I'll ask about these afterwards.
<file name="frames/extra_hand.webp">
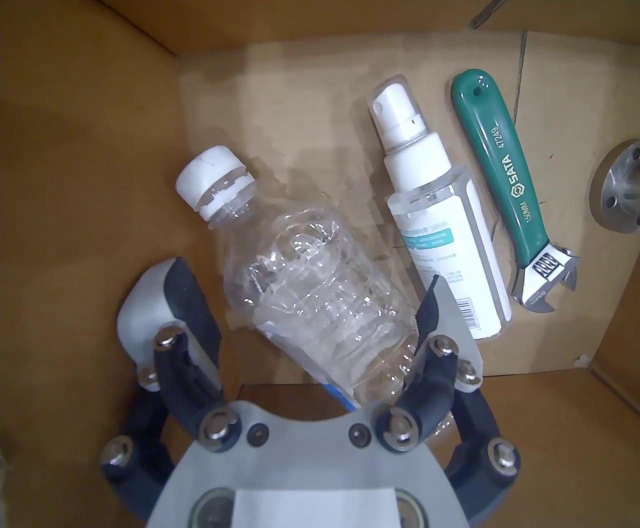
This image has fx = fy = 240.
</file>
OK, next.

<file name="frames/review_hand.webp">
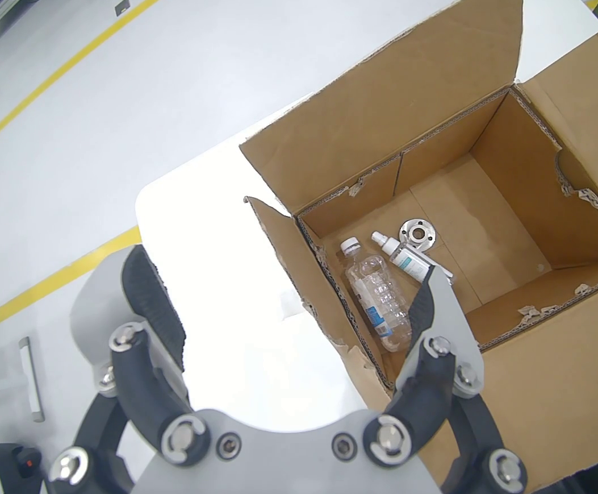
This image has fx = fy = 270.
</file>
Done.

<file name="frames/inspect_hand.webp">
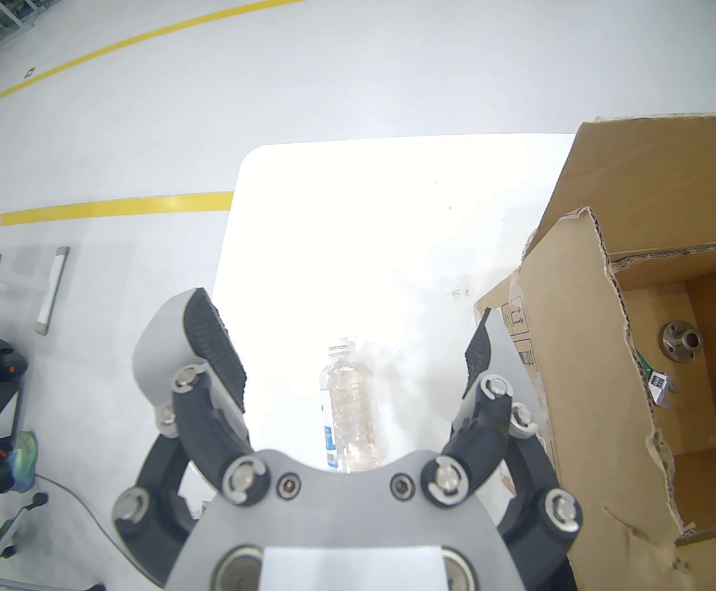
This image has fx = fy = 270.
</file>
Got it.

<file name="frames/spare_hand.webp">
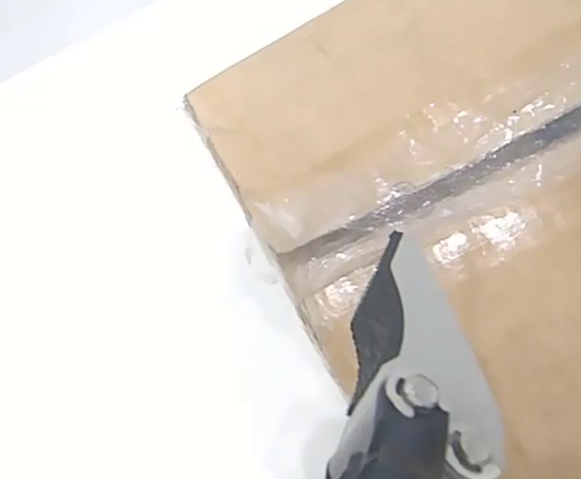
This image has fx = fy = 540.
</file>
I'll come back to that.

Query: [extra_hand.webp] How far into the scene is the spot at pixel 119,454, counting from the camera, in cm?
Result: It's roughly 6.3 centimeters from the lens.
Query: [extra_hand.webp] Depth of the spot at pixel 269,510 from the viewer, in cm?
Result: About 4.5 centimeters.
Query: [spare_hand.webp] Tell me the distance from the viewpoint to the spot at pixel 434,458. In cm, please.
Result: Approximately 8.5 centimeters.
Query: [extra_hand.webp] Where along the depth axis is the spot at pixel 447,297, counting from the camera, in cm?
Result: 10.1 centimeters from the camera.
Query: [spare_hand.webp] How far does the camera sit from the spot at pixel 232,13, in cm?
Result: I'd say 52.2 centimeters.
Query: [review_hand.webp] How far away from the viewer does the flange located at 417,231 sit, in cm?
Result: About 45.6 centimeters from the camera.
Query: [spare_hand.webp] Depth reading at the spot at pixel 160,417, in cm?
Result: Its depth is about 38.5 centimeters.
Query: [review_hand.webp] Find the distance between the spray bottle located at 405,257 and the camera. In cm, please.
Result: The depth is 43.2 centimeters.
